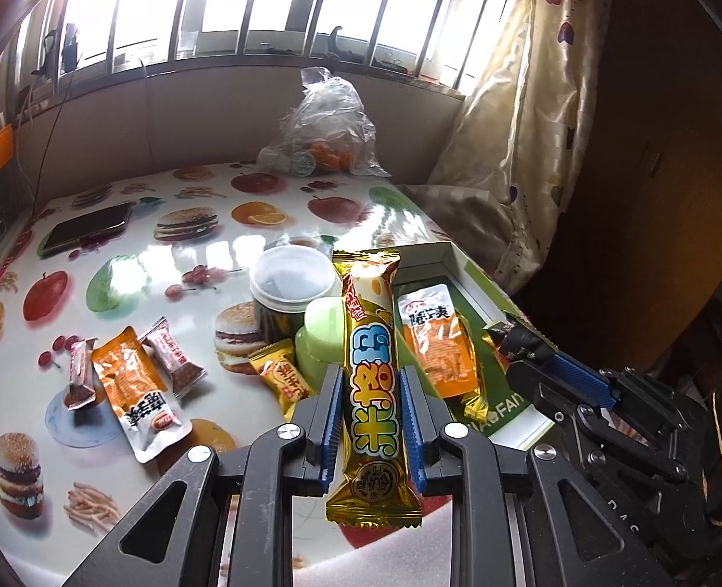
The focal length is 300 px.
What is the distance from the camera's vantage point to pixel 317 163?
0.50 m

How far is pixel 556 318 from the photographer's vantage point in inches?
33.72

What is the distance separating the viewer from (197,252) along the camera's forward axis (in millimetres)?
307

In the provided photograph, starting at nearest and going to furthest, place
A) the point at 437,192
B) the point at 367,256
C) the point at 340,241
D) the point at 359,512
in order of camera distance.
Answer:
the point at 359,512 < the point at 367,256 < the point at 340,241 < the point at 437,192

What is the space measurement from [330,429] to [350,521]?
43 mm

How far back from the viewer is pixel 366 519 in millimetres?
86

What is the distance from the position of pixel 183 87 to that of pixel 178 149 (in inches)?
5.08

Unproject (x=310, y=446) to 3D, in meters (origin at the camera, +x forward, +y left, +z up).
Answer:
(0.074, 0.014, -0.043)

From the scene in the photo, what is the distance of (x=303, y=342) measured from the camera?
0.673 feet

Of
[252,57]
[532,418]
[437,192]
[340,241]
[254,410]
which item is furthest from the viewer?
[437,192]

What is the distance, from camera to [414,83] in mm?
582

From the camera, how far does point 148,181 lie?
0.41m

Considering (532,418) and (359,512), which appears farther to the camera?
(532,418)

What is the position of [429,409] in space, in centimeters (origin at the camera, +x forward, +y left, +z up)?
(9.0, -2.2, -3.8)

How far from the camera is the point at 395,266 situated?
152 millimetres

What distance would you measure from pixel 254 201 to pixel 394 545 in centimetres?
44.3

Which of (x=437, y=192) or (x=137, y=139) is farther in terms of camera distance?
(x=437, y=192)

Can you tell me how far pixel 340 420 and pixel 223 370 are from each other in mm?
159

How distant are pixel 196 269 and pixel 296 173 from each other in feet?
0.95

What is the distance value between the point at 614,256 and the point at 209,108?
110.1 centimetres

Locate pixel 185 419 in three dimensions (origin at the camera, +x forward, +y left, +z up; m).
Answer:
(0.175, 0.129, -0.091)

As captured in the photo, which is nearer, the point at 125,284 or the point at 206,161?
the point at 125,284

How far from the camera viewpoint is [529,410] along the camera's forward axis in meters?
0.24
